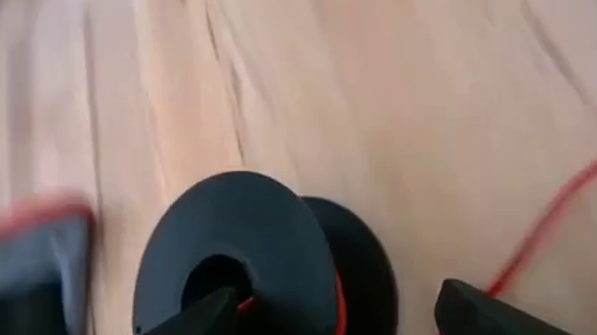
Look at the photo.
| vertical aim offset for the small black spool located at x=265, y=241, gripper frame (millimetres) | up by 16 |
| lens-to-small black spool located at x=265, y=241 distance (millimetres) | 106 |
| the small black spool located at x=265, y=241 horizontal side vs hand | left |
